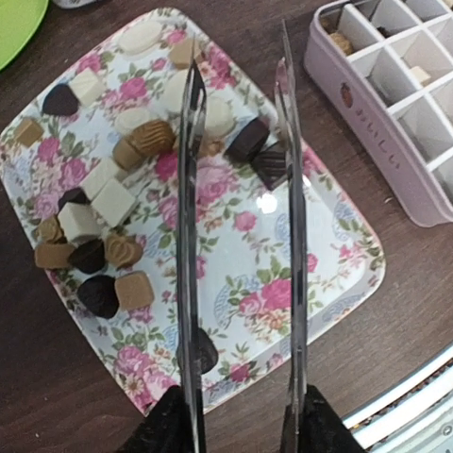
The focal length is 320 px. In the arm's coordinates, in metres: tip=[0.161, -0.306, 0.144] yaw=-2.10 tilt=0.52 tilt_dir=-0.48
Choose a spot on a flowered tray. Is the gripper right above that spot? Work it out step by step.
Flowered tray: at (243, 226)
Where the gripper would land: (246, 326)
Error right in the picture: about -0.002 m
Error up in the picture: about 0.072 m
Picture right, in the arm's axes = (cos(yaw), sin(yaw)) = (cos(-2.10), sin(-2.10)) = (-0.505, -0.863)
Picture up, in the arm's axes = (-sin(yaw), cos(yaw)) = (0.863, -0.505)
Move = error right * picture right + error up * picture up = -0.002 * (-0.505, -0.863) + 0.072 * (0.863, -0.505) = (0.063, -0.035) m
Goal = tip + move = (0.161, -0.306) + (0.063, -0.035) = (0.224, -0.341) m
Distance to move = sqrt(0.063^2 + (-0.035)^2) = 0.072 m
Lined up (within 0.02 m)? 0.072 >= 0.02, so no
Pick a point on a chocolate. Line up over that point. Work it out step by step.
Chocolate: at (96, 294)
Where the gripper would land: (246, 326)
Error right in the picture: about -0.109 m
Error up in the picture: about 0.021 m
Picture right, in the arm's axes = (cos(yaw), sin(yaw)) = (cos(-2.10), sin(-2.10)) = (-0.505, -0.863)
Picture up, in the arm's axes = (-sin(yaw), cos(yaw)) = (0.863, -0.505)
Move = error right * picture right + error up * picture up = -0.109 * (-0.505, -0.863) + 0.021 * (0.863, -0.505) = (0.073, 0.083) m
Goal = tip + move = (0.161, -0.306) + (0.073, 0.083) = (0.234, -0.223) m
Distance to move = sqrt(0.073^2 + 0.083^2) = 0.111 m
Lined up already (within 0.02 m)? 0.111 >= 0.02, so no
